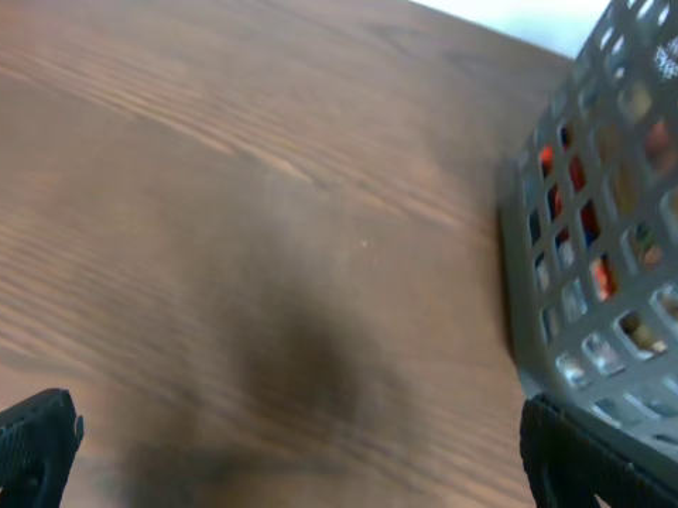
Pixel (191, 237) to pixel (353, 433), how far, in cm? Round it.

Roughly 15 cm.

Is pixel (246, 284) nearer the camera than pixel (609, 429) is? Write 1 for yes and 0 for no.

0

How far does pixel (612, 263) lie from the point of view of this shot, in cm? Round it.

Roughly 22 cm.

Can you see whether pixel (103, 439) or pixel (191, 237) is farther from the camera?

Pixel (191, 237).

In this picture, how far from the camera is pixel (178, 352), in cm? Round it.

Roughly 24 cm.

